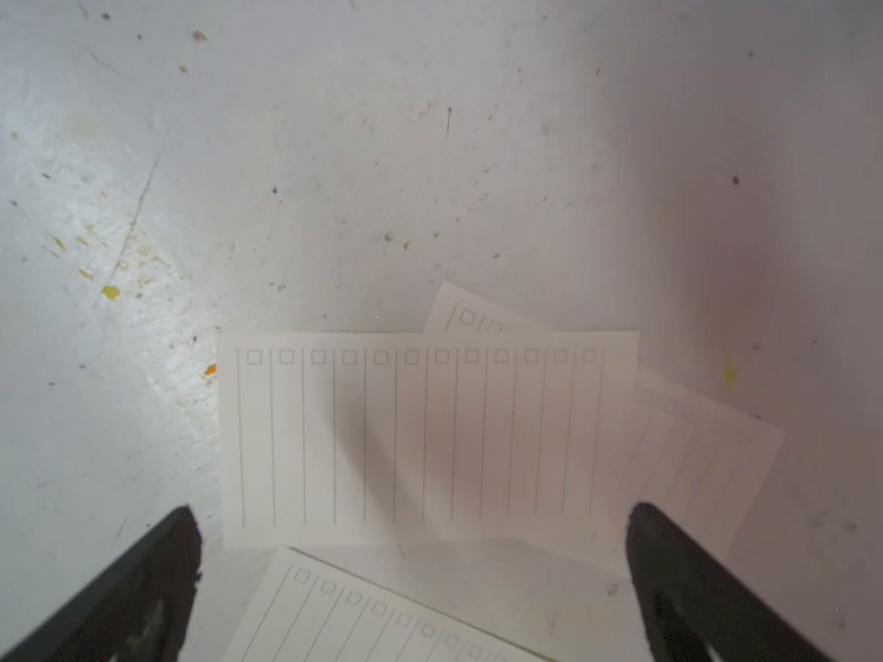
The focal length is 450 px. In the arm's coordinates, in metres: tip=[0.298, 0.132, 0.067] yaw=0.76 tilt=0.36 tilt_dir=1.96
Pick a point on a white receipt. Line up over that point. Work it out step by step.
White receipt: pixel (393, 436)
Going straight down, the gripper lands at: (398, 411)
Gap right in the image ≈ -0.002 m
Gap up in the image ≈ -0.008 m
Image right, in the arm's axes = (cos(yaw), sin(yaw)) = (cos(0.76), sin(0.76)) = (0.725, 0.689)
Image up, in the arm's axes = (-sin(yaw), cos(yaw)) = (-0.689, 0.725)
Move = gap right × image right + gap up × image up = -0.002 × (0.725, 0.689) + (-0.008) × (-0.689, 0.725) = (0.004, -0.007) m
New position = tip + move = (0.298, 0.132) + (0.004, -0.007) = (0.302, 0.125) m
Length of the move = √(0.004² + (-0.007)²) = 0.008 m
Lined up already (within 0.02 m)? 0.008 < 0.02, so yes
